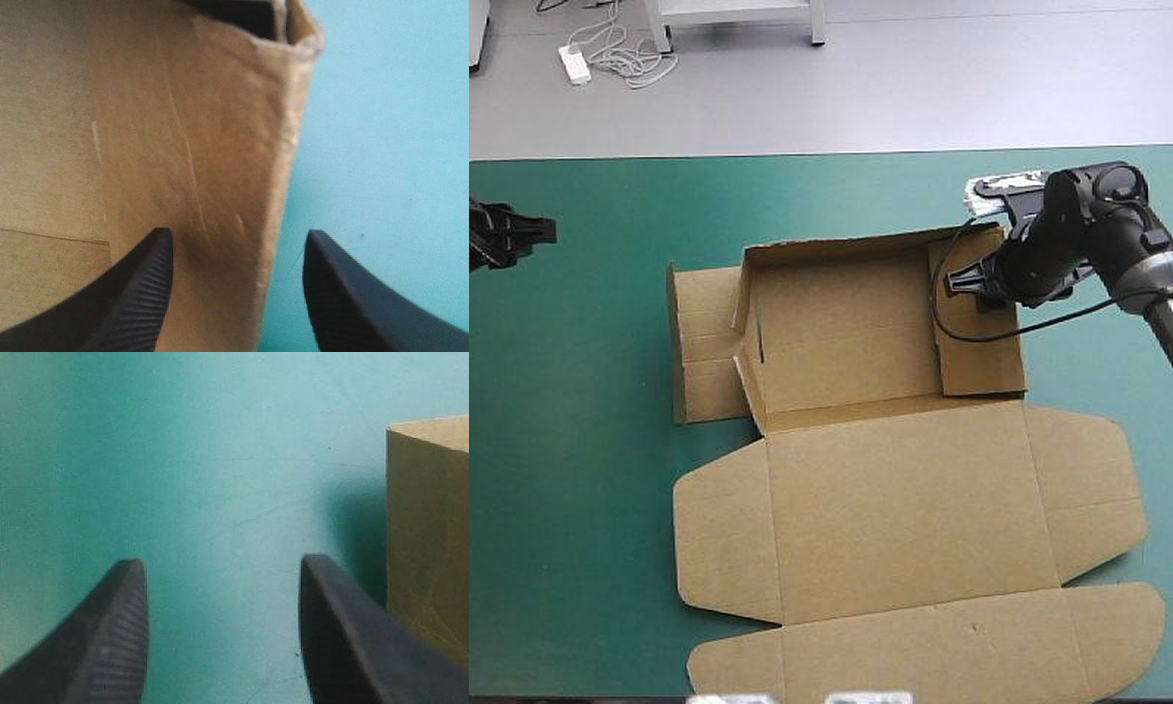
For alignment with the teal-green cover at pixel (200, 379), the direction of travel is left.
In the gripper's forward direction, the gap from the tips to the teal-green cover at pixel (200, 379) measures 30.1 cm.
